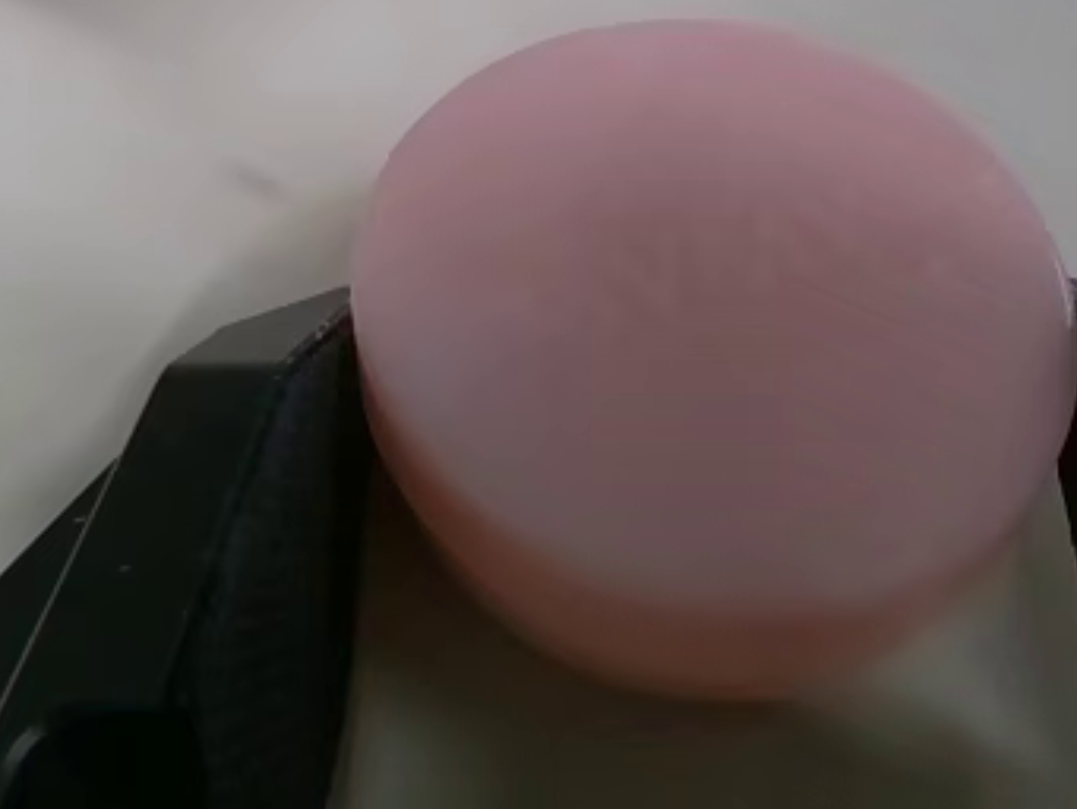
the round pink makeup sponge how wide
54 millimetres.
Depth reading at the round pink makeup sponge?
85 millimetres.
